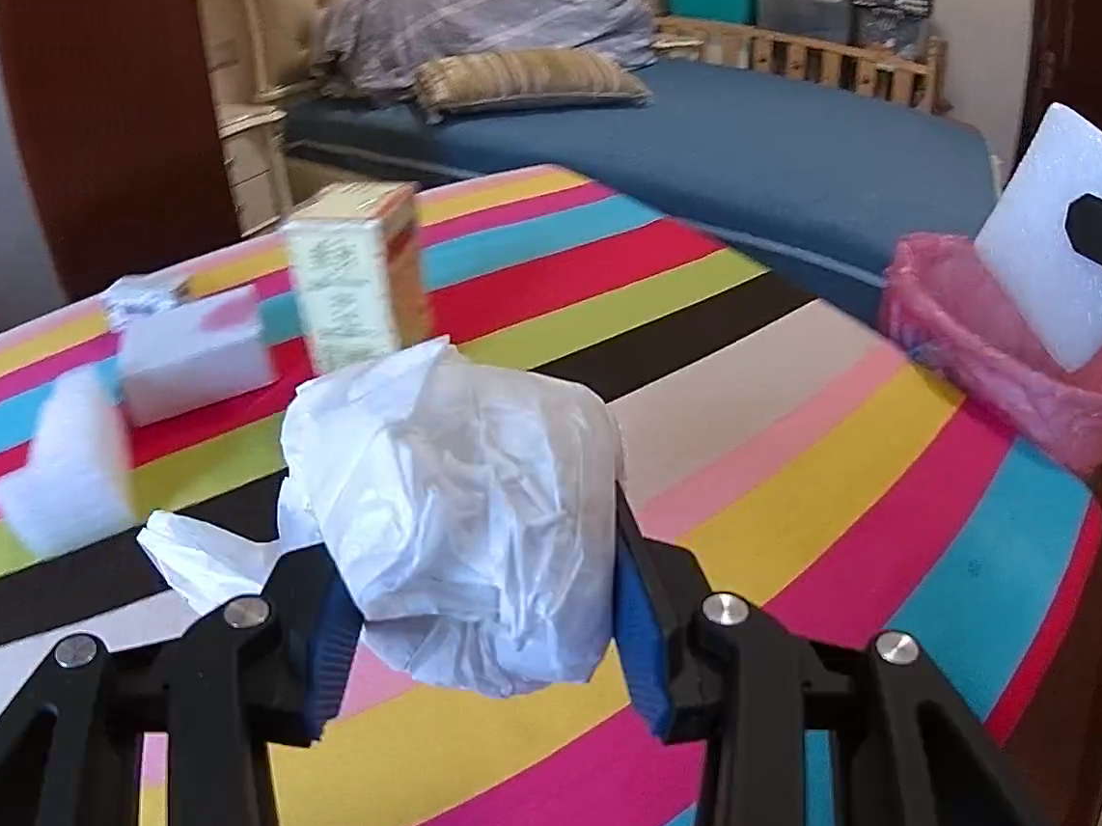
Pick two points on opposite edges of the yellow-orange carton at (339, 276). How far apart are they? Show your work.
True span ≈ 6.5 cm
Edges: (293, 287), (421, 259)
Span in pixels = √((421 - 293)² + (287 - 259)²) = 131 px
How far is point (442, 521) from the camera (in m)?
0.087
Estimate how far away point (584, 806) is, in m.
0.140
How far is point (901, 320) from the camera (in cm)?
32.6
